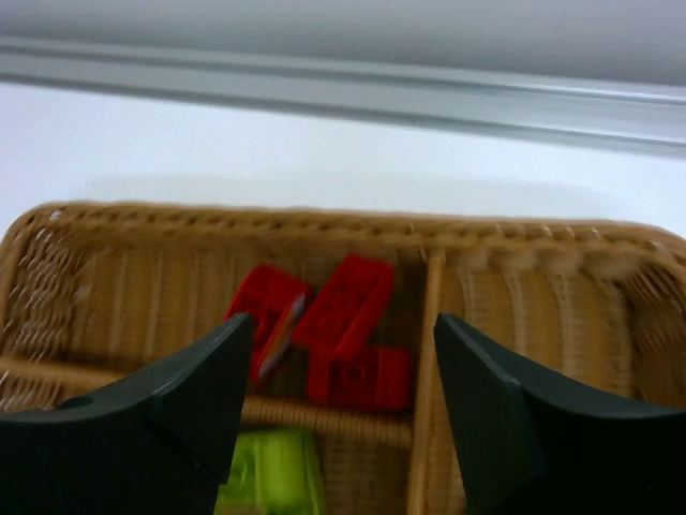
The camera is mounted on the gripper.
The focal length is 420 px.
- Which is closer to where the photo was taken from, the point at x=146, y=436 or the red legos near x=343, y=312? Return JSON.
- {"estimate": "point at x=146, y=436"}
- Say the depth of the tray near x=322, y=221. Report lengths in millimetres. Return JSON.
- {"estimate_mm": 225}
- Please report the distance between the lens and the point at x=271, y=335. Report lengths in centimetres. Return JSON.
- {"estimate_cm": 22.6}
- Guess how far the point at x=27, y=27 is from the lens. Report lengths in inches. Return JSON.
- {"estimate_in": 14.4}
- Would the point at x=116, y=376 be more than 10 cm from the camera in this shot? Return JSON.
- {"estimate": true}
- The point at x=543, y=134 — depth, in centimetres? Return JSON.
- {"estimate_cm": 26.6}
